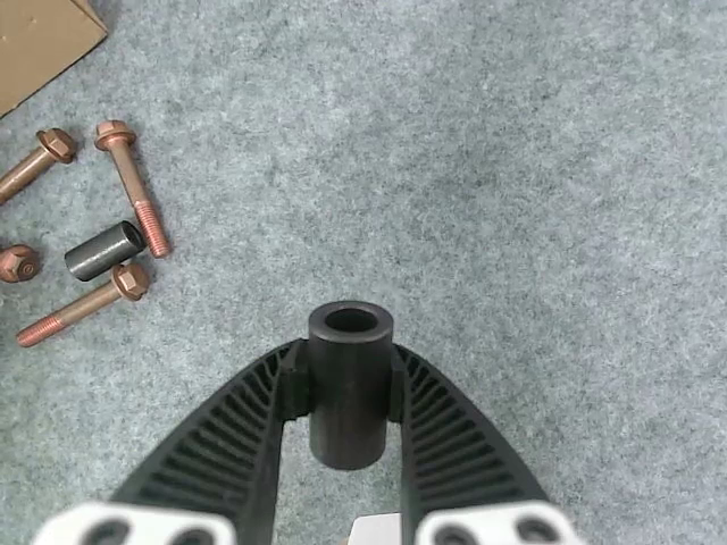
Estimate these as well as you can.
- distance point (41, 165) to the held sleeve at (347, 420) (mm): 241
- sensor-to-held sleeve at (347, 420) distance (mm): 124
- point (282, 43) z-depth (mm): 274
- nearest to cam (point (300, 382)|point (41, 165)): point (300, 382)
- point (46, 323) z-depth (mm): 260
